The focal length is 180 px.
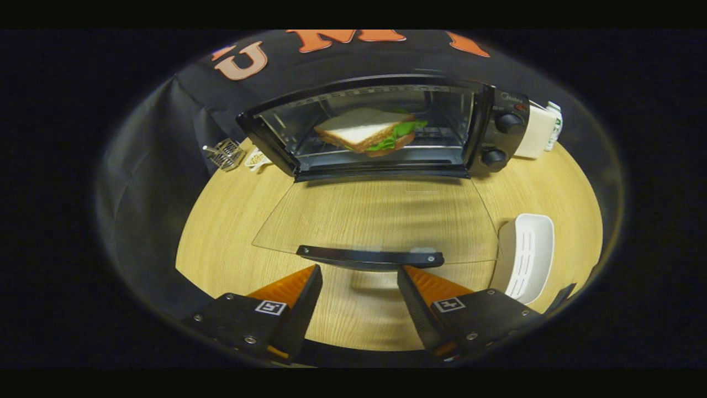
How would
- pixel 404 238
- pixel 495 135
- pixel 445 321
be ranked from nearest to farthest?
pixel 445 321 → pixel 495 135 → pixel 404 238

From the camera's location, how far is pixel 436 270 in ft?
0.660

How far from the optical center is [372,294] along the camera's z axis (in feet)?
0.657

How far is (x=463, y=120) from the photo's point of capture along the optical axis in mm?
182

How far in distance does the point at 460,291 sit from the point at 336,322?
0.599ft

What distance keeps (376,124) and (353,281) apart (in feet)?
0.785

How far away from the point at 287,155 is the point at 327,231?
15.6cm

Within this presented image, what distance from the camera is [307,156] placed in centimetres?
30.2

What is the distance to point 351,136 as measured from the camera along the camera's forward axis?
8.35 inches

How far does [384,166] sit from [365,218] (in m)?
0.098

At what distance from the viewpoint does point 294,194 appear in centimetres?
31.6

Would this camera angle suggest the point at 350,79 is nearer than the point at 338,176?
Yes

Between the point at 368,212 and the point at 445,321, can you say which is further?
the point at 368,212

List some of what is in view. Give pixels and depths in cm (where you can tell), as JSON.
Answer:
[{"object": "white box", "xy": [540, 131]}, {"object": "wooden table", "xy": [220, 237], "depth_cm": 30.5}, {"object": "white dish", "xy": [527, 254]}, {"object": "toaster oven", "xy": [381, 127], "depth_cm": 20.7}, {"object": "glass door", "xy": [375, 220]}, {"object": "door handle", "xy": [370, 257]}]

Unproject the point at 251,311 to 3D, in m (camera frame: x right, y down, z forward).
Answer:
(-0.054, 0.063, 0.060)

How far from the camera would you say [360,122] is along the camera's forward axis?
0.728ft

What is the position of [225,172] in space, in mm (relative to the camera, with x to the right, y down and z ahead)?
(-459, -119, 475)

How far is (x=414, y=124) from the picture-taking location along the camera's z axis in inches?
8.41
